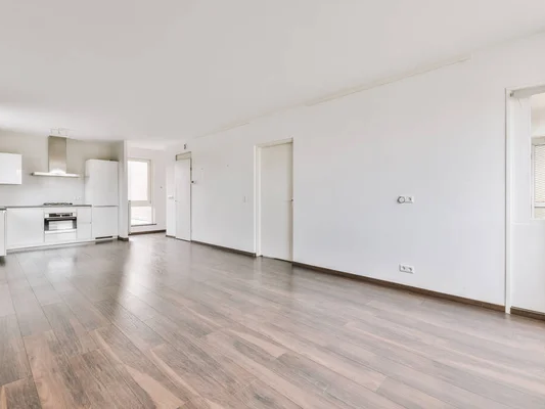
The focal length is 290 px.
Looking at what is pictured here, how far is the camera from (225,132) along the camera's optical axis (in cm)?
609

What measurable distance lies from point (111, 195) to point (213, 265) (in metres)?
4.22

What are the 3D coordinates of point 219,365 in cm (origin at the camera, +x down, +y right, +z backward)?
(108, -36, -192)

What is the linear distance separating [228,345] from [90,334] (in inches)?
45.0

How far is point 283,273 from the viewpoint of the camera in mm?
4326

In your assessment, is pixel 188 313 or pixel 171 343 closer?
pixel 171 343

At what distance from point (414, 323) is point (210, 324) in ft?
6.01

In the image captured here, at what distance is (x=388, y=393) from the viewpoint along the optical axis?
1.70m

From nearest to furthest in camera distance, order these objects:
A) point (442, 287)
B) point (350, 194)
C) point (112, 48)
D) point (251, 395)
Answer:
point (251, 395)
point (112, 48)
point (442, 287)
point (350, 194)

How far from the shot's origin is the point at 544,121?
286 centimetres

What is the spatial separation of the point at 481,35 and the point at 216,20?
94.8 inches

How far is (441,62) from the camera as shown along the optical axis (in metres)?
3.22

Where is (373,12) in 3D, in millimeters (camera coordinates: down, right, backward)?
(-1522, 799, -2328)

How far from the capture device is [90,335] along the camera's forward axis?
2.27 meters

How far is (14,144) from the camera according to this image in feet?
20.6

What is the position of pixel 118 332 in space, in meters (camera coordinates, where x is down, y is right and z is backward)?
(1.06, -1.27, -2.33)

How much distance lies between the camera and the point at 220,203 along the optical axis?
619cm

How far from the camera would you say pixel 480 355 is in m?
2.15

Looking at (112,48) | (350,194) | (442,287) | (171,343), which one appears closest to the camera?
(171,343)

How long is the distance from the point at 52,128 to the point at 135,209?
3.26 m

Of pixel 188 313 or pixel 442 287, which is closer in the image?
pixel 188 313

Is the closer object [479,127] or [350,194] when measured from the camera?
[479,127]

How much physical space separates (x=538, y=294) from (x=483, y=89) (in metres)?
2.06
